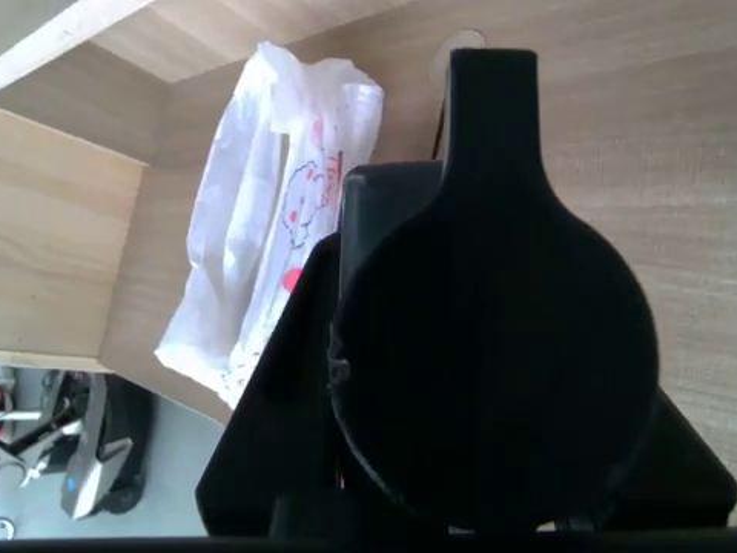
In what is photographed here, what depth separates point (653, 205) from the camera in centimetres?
32.8

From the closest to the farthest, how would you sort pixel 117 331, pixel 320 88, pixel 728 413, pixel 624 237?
pixel 728 413 → pixel 624 237 → pixel 320 88 → pixel 117 331

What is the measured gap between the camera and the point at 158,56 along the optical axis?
0.737 metres

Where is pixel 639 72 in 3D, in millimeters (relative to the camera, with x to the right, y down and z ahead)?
(197, -148, 354)

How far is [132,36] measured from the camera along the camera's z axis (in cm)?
69.5

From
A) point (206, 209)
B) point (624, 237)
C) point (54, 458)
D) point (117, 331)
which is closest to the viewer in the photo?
point (624, 237)

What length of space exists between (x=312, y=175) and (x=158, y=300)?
0.377 meters

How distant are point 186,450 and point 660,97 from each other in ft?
6.154

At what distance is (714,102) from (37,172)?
0.815m

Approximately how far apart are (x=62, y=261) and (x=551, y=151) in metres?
0.721

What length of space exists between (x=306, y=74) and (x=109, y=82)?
1.510 ft

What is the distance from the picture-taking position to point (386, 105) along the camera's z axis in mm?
510

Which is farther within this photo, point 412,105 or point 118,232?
point 118,232

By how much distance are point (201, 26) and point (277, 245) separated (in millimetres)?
385

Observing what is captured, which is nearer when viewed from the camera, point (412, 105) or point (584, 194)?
point (584, 194)

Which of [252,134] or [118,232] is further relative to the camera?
[118,232]

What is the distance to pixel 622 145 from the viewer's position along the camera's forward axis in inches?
13.77

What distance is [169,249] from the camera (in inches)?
28.12

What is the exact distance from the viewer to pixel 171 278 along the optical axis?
69.4cm

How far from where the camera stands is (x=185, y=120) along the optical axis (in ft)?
2.545

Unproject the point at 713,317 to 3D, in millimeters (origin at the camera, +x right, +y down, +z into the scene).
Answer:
(208, 25, 293)

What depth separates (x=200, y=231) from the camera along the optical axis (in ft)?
1.903

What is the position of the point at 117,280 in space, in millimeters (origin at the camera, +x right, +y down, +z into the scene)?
(-400, 6, 800)
